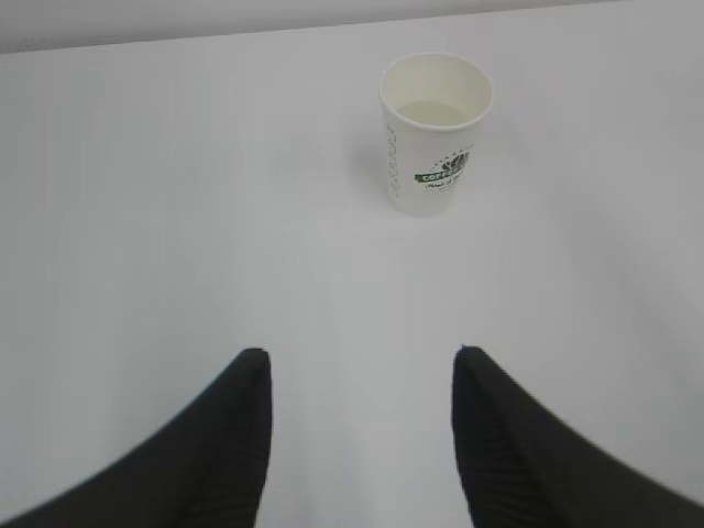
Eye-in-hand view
(1) Report the depth value at the paper cup at 433,135. [centimeters] Round it. Tell me briefly.
Solution: Depth: 38 cm.
(2) What depth does the camera see pixel 133,237 at (centimeters)? Round it. Tell me briefly.
Solution: It's about 46 cm away.
(3) quick check: pixel 197,44 or pixel 647,303 closer to cam? Tell me briefly.
Solution: Should be pixel 647,303.
(4) Range to pixel 251,301 (centimeters)? Round it. Tell me briefly.
Solution: Its depth is about 42 cm.
(5) Need depth of pixel 426,165 from the camera. [centimeters] Round it. Tell me briefly.
Solution: Approximately 41 cm.
(6) Guess how far pixel 431,255 is from the lens. [centimeters] Round it. Tell me briefly.
Solution: Estimated at 45 cm.
(7) Could you estimate how far pixel 74,248 is from the camera (centimeters)? Round it. Tell me briefly.
Solution: It's 45 cm away.
